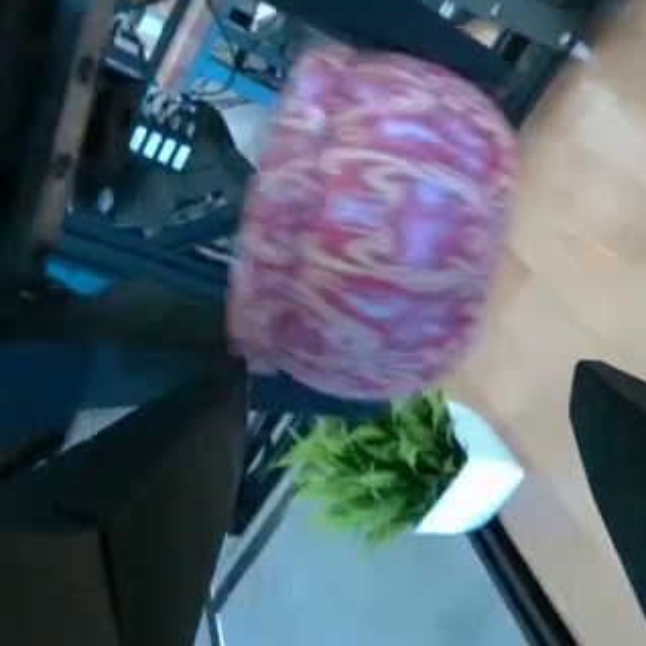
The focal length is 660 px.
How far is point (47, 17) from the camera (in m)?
0.123
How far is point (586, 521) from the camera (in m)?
0.404
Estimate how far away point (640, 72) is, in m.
0.474
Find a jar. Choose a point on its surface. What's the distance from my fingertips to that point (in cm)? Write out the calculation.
Where the fingertips would meet: at (419, 389), depth ≈ 10.9 cm
Jar: at (368, 220), depth ≈ 10.8 cm
Ahead = object depth - fingertip depth = 10.8 - 10.9 = -0.1 cm
Right of the fingertips ≈ -0.8 cm
Down from the fingertips ≈ -2.8 cm
Straight-line distance = sqrt(ahead^2 + right^2 + down^2) = sqrt((-0.1)^2 + (-0.8)^2 + (-2.8)^2) = 2.9 cm
